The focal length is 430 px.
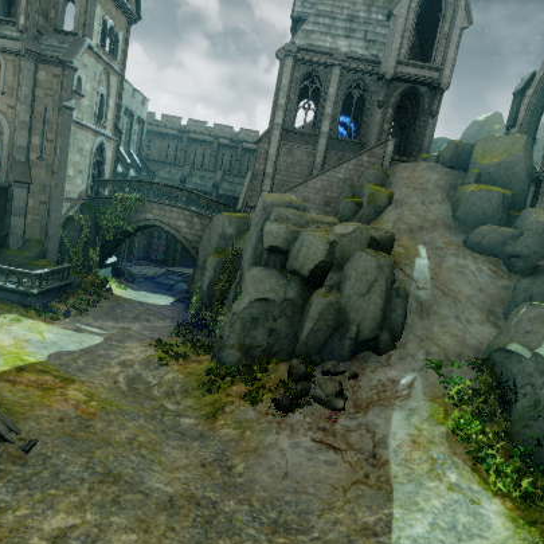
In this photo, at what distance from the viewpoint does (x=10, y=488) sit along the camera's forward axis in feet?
30.0

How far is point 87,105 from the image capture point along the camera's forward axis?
2717 centimetres

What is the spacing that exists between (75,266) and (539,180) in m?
27.6

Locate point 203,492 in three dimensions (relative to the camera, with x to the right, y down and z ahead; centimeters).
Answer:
(-172, 551, 1062)

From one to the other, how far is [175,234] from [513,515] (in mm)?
23782

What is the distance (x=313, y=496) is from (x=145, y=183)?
23.3m

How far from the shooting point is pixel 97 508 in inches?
357

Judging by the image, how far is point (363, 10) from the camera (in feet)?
103

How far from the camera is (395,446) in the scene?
41.6 feet

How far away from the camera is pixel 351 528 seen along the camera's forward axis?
10.1 m

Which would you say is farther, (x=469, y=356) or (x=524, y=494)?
(x=469, y=356)

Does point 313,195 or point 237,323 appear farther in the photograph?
point 313,195

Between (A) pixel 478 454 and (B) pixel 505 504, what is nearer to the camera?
(B) pixel 505 504

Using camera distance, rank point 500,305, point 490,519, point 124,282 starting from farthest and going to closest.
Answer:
point 124,282 > point 500,305 > point 490,519

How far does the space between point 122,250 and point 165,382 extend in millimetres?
25409

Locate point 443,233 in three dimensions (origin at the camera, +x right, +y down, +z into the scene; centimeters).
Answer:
(879, -199, 2225)

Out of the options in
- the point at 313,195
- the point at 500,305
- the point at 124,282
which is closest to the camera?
the point at 500,305

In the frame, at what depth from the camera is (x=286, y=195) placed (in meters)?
23.6

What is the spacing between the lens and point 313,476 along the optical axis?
11.9m

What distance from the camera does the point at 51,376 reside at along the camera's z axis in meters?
14.7

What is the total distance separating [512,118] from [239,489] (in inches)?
1114

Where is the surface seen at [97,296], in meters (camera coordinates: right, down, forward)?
(-10.49, 1.45, 25.54)

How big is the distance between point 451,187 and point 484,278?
7337 mm
